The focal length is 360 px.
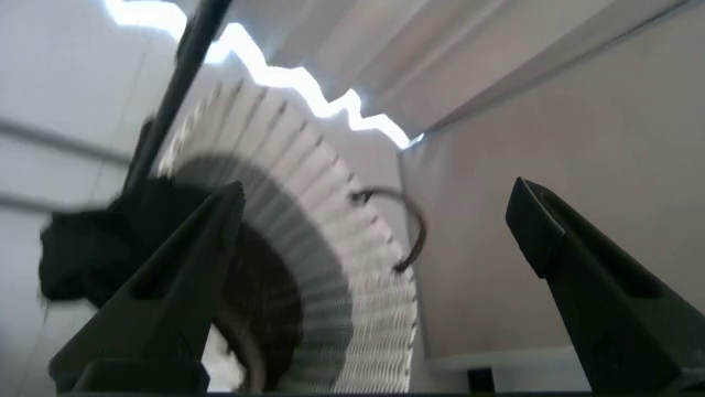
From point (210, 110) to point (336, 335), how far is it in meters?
0.41

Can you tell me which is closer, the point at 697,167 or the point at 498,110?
the point at 697,167

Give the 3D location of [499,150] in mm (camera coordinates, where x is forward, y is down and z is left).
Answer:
(1078, -147, -462)

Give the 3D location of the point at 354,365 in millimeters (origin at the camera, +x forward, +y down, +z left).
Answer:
(545, 259, -8)

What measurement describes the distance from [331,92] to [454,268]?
692 mm

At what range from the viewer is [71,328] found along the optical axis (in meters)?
0.62

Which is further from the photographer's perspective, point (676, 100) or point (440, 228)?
point (440, 228)

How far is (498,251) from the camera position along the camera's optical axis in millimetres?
984

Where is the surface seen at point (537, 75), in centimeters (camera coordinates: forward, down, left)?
(107.8, -38.0, -58.1)

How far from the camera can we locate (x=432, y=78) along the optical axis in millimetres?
1134

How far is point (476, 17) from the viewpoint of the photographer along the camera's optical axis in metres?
0.94

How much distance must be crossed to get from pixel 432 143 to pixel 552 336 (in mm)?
706

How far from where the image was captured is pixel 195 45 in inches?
15.29

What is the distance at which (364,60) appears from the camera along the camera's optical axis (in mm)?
1073

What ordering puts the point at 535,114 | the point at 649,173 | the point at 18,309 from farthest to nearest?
the point at 535,114 > the point at 649,173 > the point at 18,309

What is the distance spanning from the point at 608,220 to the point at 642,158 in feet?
0.54

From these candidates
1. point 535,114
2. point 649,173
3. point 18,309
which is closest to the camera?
point 18,309

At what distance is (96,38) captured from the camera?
80.2 centimetres

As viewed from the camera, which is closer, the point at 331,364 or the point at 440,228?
the point at 331,364

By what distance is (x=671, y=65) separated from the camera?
2.714 ft

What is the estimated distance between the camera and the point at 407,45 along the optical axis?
1026mm

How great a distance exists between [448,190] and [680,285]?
0.61m

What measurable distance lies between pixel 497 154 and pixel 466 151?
107 mm
